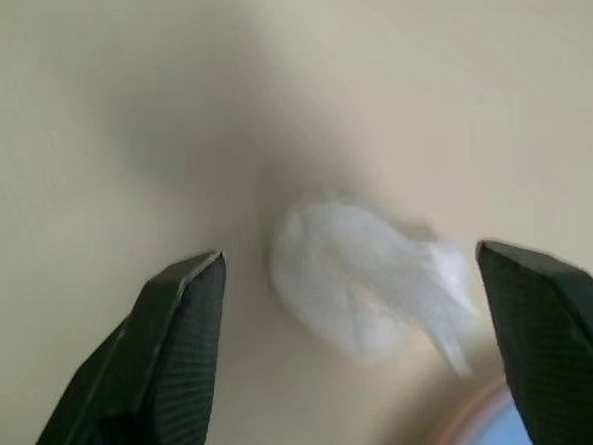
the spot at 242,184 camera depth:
6.1 in
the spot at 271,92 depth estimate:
6.8 in
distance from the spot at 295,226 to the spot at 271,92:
2.0 in
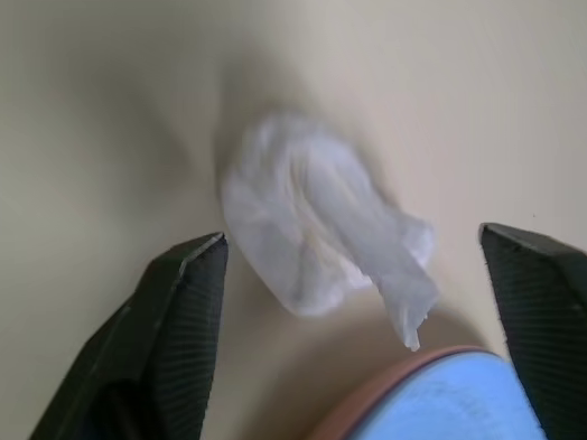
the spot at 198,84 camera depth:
4.9 in
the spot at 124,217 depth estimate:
4.3 in
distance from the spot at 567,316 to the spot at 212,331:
2.5 in
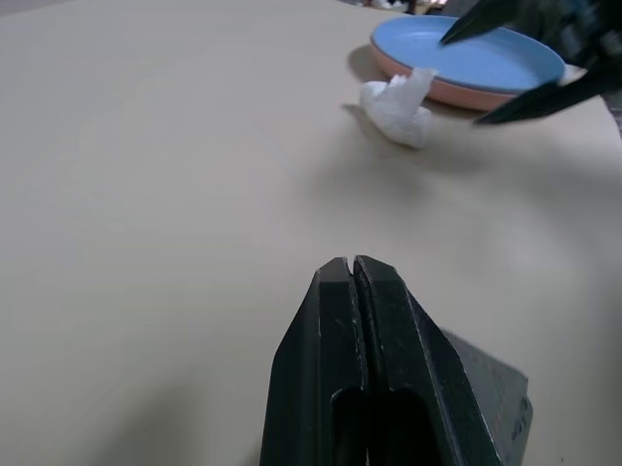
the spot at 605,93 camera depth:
8.2 in
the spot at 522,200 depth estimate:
9.9 in
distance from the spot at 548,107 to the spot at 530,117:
0.5 in
